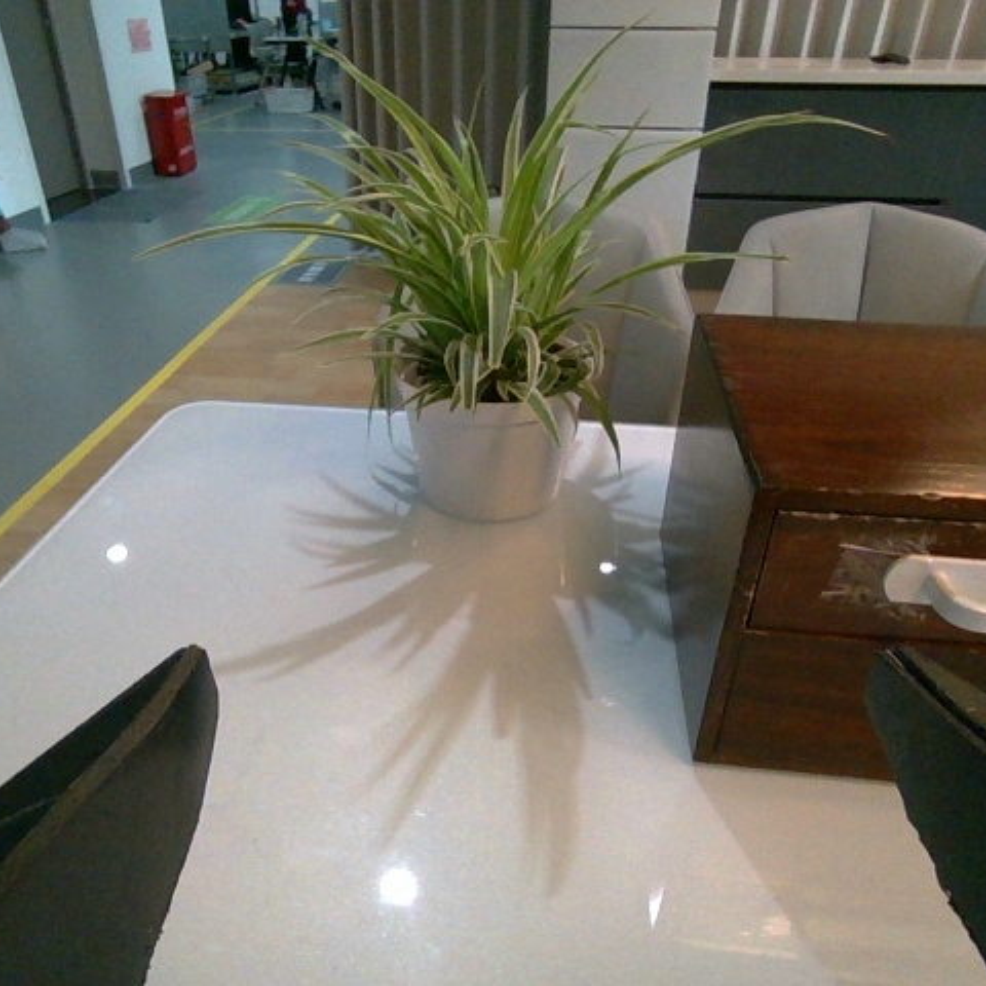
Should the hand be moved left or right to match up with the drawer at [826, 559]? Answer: Right
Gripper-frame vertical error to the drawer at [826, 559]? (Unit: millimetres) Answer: Down: 166 mm
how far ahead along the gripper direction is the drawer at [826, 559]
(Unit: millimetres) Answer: 272 mm
